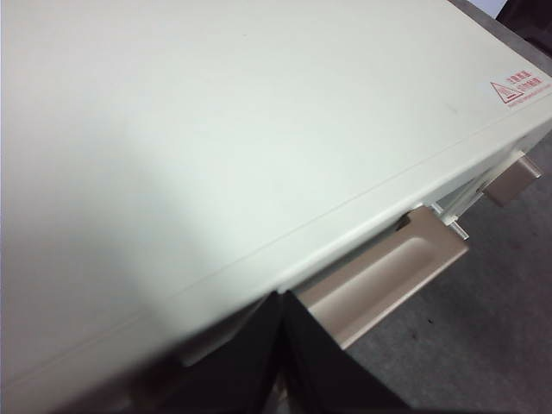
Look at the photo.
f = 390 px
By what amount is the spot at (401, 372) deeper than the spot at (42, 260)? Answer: 0.215 m
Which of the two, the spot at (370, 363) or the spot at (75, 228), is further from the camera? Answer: The spot at (370, 363)
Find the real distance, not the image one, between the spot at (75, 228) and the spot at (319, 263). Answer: 0.078 m
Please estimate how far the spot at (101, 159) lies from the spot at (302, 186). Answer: 0.070 m
